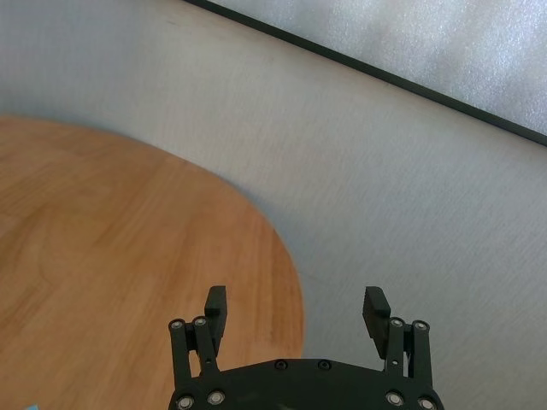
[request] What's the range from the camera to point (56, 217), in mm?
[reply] Somewhere near 365 millimeters.
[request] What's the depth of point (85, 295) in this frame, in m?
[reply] 0.293 meters, roughly.
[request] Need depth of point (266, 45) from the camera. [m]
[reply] Looks like 0.487 meters.
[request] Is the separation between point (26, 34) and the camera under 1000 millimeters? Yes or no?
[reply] yes
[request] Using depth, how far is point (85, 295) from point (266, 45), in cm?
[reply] Around 39.9 centimeters, point to point.
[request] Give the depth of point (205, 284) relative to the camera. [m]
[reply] I'd say 0.354 meters.
